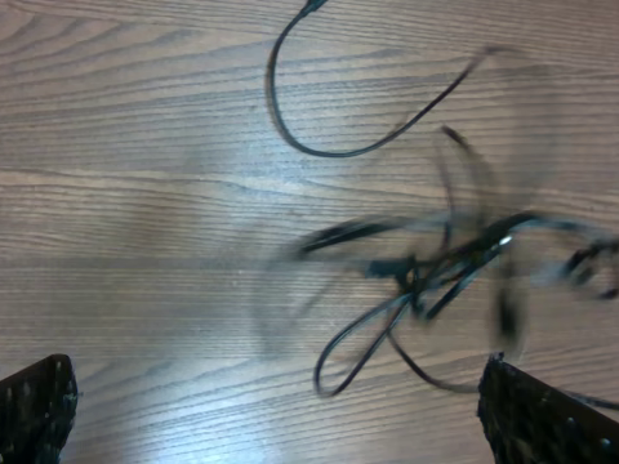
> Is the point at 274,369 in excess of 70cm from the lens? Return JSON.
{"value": false}
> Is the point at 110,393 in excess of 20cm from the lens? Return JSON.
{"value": true}
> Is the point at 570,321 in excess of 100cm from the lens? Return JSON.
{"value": false}
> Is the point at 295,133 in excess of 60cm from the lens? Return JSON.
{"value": false}
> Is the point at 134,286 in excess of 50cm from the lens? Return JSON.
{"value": false}
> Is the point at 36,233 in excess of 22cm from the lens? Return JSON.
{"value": true}
